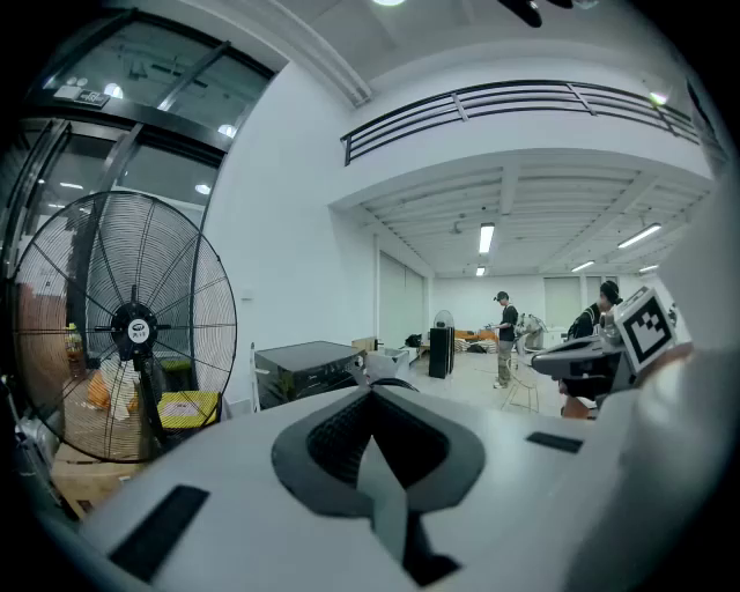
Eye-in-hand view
What is the direct line distance between the machine located at (302, 365) and the spot at (279, 303)? Tell me briefly.
About 2.7 feet apart.
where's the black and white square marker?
on the white cube at the right
If I'm looking through this camera, how far away is the machine located at (302, 365)? Tell me briefly.
Close to 2.7 feet.
Please tell me the depth of the spot at (453, 245) as seen from the camera. Tell me briefly.
Somewhere near 12.6 feet.
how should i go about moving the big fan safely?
switch it off first, then move it by its stand and keep fingers out of the wire cage.
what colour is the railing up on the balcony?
the railing is black.
